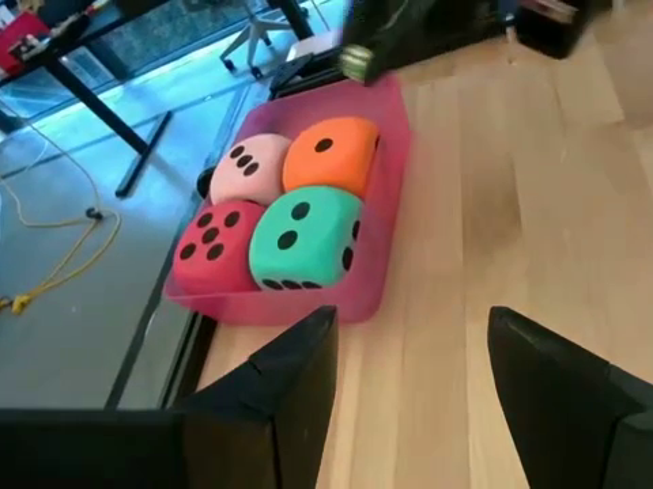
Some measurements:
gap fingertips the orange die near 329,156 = 272 mm
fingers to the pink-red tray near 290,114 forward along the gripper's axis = 399 mm
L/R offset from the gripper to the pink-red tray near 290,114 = left 96 mm
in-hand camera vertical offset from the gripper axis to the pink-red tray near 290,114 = up 29 mm
